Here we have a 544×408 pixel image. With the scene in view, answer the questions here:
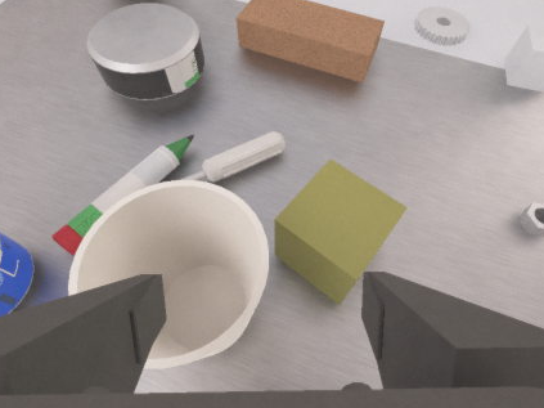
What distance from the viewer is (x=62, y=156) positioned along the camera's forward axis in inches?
10.19

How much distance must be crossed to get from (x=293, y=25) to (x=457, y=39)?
0.164m

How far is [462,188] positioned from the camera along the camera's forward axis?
242 mm

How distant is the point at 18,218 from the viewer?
0.770ft

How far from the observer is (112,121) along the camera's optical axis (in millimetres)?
275

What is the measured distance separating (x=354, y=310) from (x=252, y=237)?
0.291 feet

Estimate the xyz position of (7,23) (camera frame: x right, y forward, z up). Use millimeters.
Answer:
(-245, 335, 167)

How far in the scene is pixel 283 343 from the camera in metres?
0.195

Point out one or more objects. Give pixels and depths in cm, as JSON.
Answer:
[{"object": "screwdriver", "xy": [239, 157], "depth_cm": 23.7}, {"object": "can", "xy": [147, 50], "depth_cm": 26.3}, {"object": "cup", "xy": [189, 258], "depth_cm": 20.3}, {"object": "block", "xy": [335, 229], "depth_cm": 17.3}, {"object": "gear", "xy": [449, 23], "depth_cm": 33.2}, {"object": "marker", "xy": [126, 185], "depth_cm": 22.6}]

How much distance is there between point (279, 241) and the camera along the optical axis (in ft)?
0.639

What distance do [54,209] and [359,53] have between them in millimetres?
249

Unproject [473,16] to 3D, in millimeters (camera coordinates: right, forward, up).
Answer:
(216, 349, 199)

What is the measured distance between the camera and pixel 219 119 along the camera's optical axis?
27.6cm

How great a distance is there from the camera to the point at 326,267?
17.5 cm
